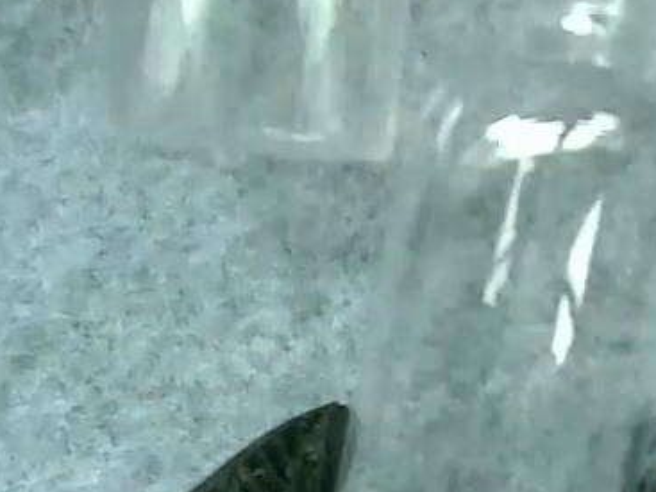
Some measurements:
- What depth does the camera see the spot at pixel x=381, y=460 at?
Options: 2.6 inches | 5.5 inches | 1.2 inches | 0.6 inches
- 5.5 inches
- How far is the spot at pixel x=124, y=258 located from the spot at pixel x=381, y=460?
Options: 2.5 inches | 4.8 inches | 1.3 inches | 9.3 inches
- 2.5 inches
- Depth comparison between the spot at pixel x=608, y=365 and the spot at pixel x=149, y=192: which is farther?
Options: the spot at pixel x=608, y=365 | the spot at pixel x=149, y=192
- the spot at pixel x=149, y=192
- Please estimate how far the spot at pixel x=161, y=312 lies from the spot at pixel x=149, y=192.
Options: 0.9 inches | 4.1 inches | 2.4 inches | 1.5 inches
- 0.9 inches
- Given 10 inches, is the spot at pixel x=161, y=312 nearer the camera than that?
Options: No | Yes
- Yes
